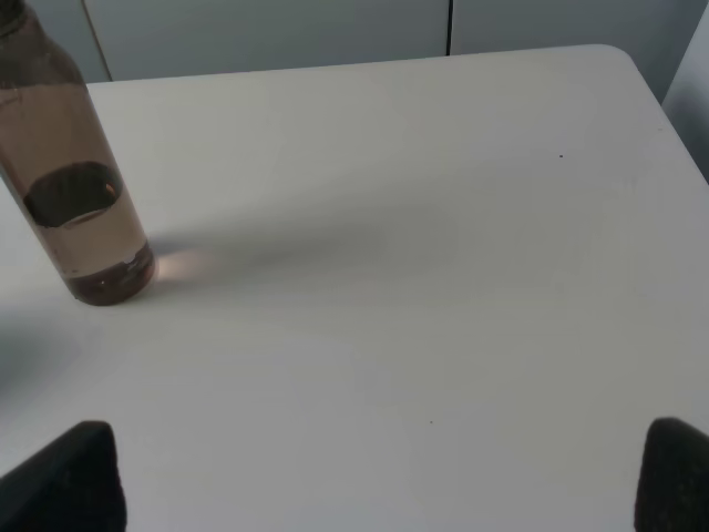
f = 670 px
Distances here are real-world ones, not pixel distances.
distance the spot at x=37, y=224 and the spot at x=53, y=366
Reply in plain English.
Roughly 3.9 in.
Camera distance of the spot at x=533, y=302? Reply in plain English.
It's roughly 18.3 in from the lens.
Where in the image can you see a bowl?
No bowl in view, so I can't say.
